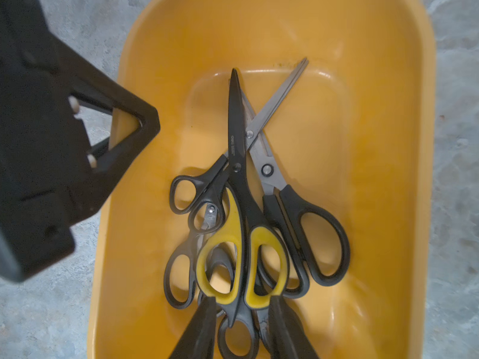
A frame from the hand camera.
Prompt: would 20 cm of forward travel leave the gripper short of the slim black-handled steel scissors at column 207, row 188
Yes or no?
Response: no

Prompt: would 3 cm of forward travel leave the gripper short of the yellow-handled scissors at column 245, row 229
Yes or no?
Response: yes

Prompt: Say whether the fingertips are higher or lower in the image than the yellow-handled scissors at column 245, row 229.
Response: lower

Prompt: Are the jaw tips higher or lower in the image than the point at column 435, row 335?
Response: higher

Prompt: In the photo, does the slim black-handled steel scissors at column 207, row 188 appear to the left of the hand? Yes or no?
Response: yes

